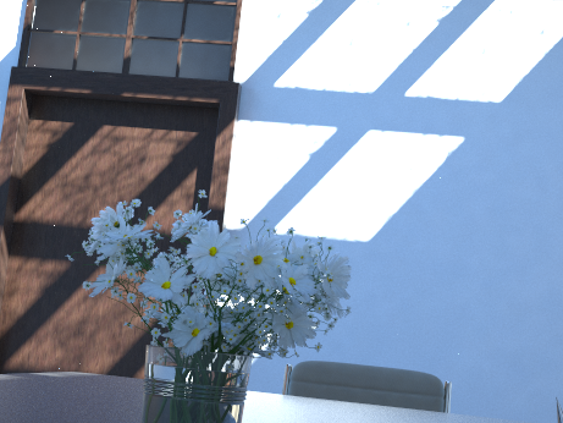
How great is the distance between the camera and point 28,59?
21.4 feet

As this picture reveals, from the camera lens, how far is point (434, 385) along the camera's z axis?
11.7 feet

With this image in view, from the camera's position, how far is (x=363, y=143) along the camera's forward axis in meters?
6.24

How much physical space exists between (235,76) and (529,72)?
1708 mm

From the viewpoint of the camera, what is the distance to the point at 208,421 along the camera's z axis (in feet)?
3.89

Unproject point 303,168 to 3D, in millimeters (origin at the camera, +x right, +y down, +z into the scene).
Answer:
(128, -253, 6264)

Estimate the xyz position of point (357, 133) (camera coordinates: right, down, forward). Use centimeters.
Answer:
(44, -45, 625)

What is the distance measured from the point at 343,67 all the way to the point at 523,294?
1.65m

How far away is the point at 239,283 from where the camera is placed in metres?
1.13

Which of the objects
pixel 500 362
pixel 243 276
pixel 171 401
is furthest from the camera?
pixel 500 362

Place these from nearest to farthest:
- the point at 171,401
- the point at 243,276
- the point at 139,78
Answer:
the point at 243,276
the point at 171,401
the point at 139,78

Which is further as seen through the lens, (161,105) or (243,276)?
(161,105)

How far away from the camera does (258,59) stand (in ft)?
21.0

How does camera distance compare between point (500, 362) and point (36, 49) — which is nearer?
point (500, 362)

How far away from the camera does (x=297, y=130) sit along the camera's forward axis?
20.7 feet

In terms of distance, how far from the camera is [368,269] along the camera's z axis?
6.14m

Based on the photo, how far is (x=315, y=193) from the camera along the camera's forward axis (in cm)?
623

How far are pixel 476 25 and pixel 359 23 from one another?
0.68 metres

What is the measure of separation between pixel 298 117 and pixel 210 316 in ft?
16.9

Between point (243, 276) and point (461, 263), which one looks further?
point (461, 263)

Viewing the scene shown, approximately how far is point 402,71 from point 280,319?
5211 millimetres

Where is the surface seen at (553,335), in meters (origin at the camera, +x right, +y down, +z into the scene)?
(1.49, 0.68, 5.95)

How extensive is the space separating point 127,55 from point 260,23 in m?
0.82
